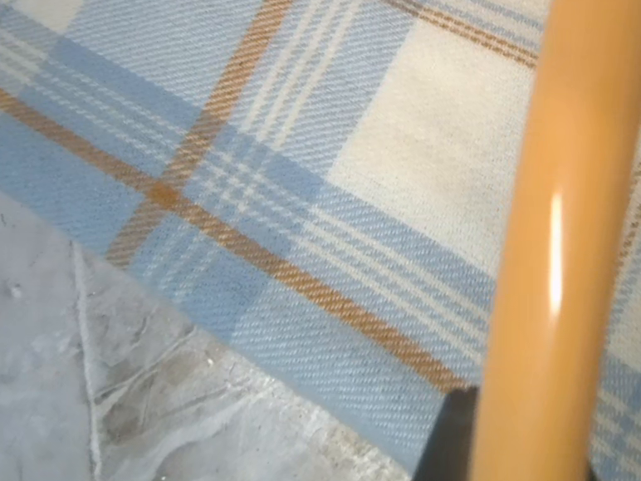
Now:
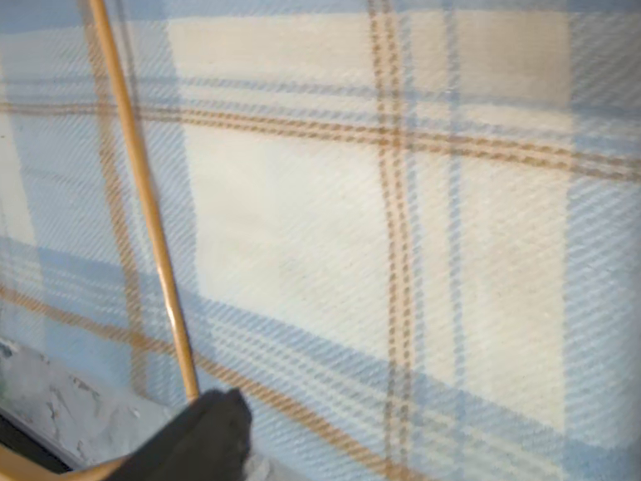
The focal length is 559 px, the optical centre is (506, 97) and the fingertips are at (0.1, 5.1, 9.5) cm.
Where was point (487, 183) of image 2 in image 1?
out of view
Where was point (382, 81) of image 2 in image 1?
out of view
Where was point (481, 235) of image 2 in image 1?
out of view
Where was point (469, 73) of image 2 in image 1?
out of view
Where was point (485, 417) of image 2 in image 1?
out of view
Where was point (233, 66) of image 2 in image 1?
[523, 3]
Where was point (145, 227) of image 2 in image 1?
[281, 84]
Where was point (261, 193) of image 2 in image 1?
[484, 114]
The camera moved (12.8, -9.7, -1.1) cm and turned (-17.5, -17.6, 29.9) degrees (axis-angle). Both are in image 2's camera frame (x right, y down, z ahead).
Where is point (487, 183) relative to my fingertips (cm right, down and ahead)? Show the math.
Match in image 1: out of view, so can't triangulate
Estimated depth ≈ 15.6 cm
Right of the camera ≈ -0.5 cm
Down from the camera ≈ 2.2 cm
From the fingertips = (right, down, depth) - fingertips = (-0.5, 2.2, 15.6) - (0.1, 5.1, 9.5) = (-0.6, -2.9, 6.1) cm
Between the fingers? no
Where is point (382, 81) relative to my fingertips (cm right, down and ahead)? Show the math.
Match in image 1: out of view, so can't triangulate
Estimated depth ≈ 16.5 cm
Right of the camera = (x - centre x) * depth / focal length = (382 - 506) * 16.5 / 559 = -3.7 cm
Down from the camera = (y - centre y) * depth / focal length = (81 - 97) * 16.5 / 559 = -0.5 cm
From the fingertips = (right, down, depth) - fingertips = (-3.7, -0.5, 16.5) - (0.1, 5.1, 9.5) = (-3.8, -5.6, 7.0) cm
Between the fingers? no
